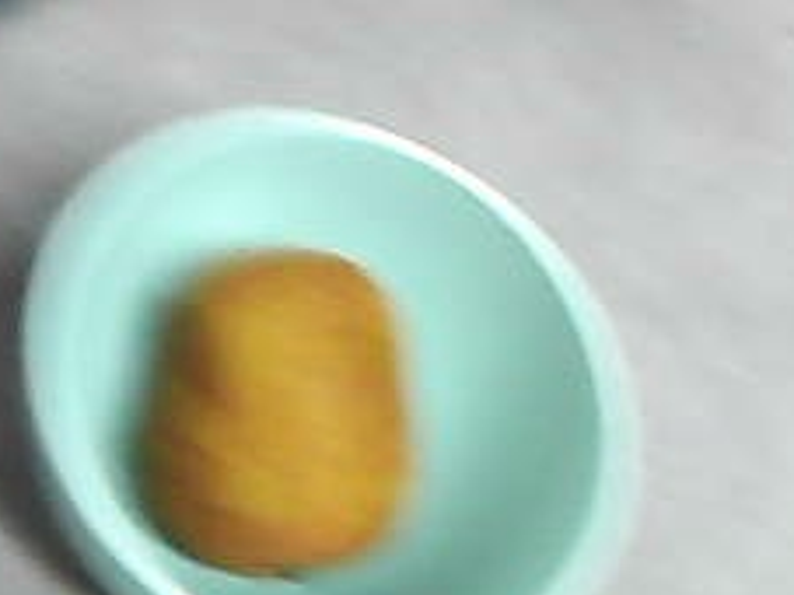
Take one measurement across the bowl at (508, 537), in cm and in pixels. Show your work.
Actual span ≈ 12.5 cm
Edges: (26, 399), (627, 399)
Span in the image = 627 - 26 = 601 px
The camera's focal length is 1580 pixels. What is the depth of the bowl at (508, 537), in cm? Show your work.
Distance = focal length × actual span / span in the image = 1580 × 12.5 / 601 = 32.9 cm
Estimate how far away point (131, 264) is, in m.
0.324
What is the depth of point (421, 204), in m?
0.343
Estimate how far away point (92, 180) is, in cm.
36.1
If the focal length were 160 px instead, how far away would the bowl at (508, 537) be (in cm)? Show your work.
Distance = focal length × actual span / span in the image = 160 × 12.5 / 601 = 3.3 cm
